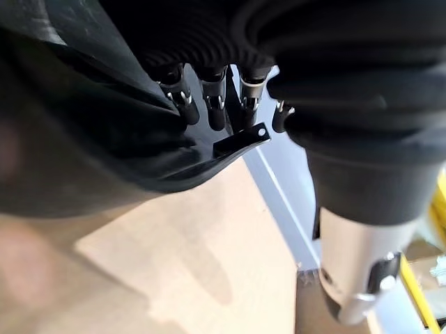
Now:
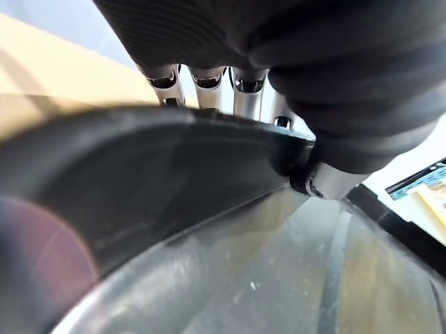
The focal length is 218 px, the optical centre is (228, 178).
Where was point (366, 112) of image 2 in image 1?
on the gripper
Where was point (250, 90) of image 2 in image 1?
moved
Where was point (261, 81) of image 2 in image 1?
on the gripper
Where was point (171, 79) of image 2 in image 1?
on the gripper
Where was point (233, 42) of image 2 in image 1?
on the gripper
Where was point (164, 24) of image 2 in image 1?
on the gripper
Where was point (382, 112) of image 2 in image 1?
on the gripper
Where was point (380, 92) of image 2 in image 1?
on the gripper
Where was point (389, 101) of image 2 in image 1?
on the gripper
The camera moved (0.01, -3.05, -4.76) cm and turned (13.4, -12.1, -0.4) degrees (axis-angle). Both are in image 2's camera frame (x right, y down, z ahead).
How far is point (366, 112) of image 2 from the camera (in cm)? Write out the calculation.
Match in image 1: it moves with the camera, so can't triangulate
Depth ~ 6.8 cm
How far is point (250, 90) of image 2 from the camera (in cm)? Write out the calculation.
Match in image 1: it moved, so can't triangulate
Depth ~ 14.0 cm
